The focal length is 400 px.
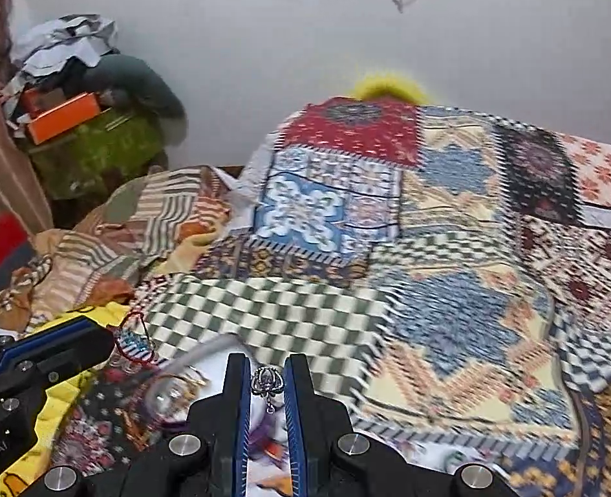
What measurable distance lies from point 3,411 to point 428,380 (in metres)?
0.275

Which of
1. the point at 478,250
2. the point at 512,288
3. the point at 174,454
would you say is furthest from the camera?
the point at 478,250

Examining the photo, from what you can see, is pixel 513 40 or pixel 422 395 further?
pixel 513 40

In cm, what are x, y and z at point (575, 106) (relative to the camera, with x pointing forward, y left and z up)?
(110.9, -96.5, 50.3)

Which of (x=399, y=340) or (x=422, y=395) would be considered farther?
(x=399, y=340)

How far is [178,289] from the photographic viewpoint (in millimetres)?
403

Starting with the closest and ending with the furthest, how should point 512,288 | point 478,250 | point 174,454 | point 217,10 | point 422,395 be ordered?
point 174,454 → point 422,395 → point 512,288 → point 478,250 → point 217,10

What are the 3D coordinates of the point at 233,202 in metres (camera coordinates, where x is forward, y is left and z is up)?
(0.649, 0.118, 0.076)

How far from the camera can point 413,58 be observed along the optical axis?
1.232m

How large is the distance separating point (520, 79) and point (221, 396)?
143.7 cm

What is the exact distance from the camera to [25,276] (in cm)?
75.9

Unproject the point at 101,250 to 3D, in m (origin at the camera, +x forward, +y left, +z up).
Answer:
(0.850, 0.475, -0.001)

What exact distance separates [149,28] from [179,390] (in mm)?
1617

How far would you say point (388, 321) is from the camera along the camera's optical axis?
0.313m

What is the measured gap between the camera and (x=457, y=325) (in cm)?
31.8

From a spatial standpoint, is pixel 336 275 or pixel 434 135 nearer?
pixel 336 275

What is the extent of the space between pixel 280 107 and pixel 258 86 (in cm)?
11.9

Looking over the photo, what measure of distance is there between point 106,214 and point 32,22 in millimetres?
1446

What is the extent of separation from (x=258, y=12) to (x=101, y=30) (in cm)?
63.0

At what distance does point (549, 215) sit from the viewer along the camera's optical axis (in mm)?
539

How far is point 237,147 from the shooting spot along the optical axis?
1672 mm

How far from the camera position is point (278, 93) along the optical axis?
4.805 feet

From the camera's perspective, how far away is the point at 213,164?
1.757 metres
